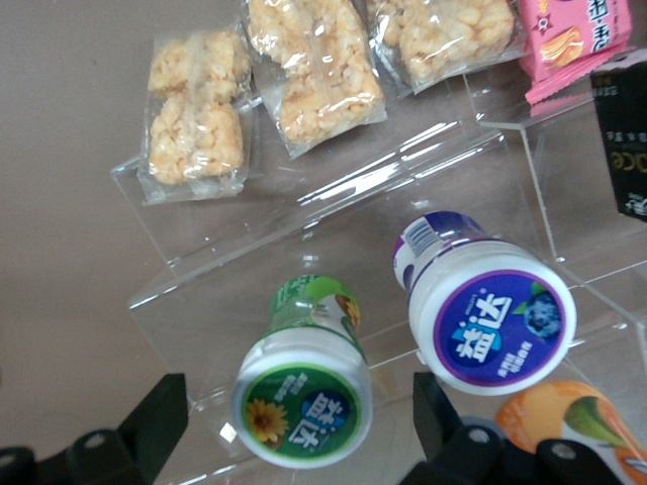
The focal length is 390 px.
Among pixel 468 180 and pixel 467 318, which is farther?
pixel 468 180

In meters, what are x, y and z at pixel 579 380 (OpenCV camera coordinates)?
(0.103, 0.056, 0.157)

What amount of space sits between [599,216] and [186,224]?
12.35 inches

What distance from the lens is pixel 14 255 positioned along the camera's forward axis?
0.318 m

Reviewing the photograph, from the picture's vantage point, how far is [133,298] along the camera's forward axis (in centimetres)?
32.4

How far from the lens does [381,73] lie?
0.254 meters

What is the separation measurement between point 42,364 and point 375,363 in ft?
0.969

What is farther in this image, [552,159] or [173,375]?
[552,159]

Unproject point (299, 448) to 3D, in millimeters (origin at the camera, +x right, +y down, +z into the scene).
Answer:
(-11, 80, 150)

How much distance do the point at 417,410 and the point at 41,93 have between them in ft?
1.081

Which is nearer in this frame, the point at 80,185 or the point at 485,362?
the point at 485,362

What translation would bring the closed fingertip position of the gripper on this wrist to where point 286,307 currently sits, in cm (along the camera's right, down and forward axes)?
(-1.1, -2.2, 3.6)

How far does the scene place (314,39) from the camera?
229mm

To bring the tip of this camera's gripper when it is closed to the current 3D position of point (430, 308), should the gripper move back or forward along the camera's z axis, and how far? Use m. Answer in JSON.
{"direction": "back", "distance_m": 0.023}

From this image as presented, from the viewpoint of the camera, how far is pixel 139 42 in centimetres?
27.2

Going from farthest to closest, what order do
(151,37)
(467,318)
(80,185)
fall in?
(80,185) > (151,37) > (467,318)

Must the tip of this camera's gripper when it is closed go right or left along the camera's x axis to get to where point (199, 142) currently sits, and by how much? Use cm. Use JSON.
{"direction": "left", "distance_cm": 6.8}

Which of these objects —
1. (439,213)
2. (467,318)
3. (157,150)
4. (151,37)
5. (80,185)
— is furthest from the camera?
(80,185)

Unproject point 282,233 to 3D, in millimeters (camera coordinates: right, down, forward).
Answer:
(-35, -7, 301)

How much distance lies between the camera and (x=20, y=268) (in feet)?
1.053

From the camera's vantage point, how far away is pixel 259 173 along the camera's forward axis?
0.290 meters

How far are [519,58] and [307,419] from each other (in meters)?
0.227

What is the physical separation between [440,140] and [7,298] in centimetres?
37.7

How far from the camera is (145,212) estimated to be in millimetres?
304

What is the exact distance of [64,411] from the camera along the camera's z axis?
35.8 centimetres

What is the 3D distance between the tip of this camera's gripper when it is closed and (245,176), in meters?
0.141

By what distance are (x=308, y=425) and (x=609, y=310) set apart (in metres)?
0.280
